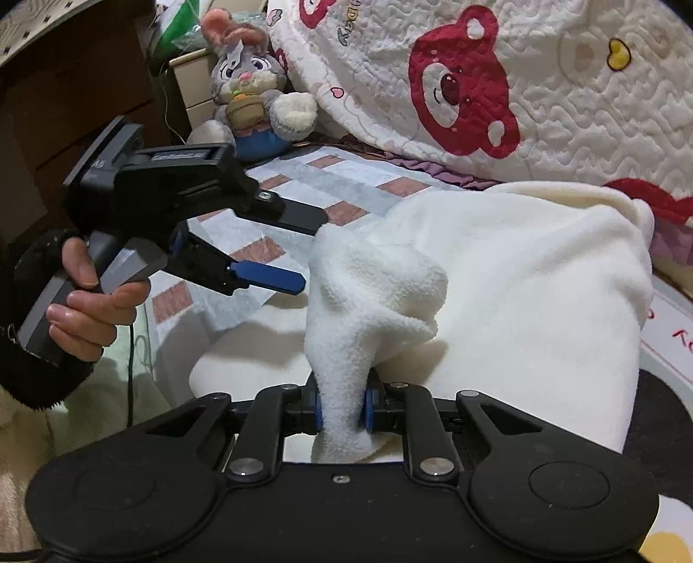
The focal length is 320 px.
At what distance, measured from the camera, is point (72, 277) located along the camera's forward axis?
150 mm

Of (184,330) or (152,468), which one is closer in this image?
(152,468)

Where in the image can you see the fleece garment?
(519, 294)

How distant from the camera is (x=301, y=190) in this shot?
0.56m

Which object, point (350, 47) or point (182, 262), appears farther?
point (350, 47)

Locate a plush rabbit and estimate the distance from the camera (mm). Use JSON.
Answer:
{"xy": [251, 95], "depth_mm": 640}

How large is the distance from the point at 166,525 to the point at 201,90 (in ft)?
3.34

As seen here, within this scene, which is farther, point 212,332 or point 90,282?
point 212,332

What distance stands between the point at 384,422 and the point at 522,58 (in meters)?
0.45

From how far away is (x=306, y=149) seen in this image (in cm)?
77.1

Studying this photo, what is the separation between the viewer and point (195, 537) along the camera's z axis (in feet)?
0.12

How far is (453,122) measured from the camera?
441 millimetres

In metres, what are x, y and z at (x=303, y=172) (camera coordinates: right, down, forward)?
(-0.075, -0.270, 0.635)

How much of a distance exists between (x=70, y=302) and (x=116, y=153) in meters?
0.10

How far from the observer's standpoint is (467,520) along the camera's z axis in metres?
0.04

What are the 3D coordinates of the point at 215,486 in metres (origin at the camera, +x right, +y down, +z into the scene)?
(-0.023, 0.034, 0.050)

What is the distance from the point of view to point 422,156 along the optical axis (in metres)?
0.55

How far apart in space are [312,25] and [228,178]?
77.2cm

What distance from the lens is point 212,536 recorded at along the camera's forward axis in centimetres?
3.9
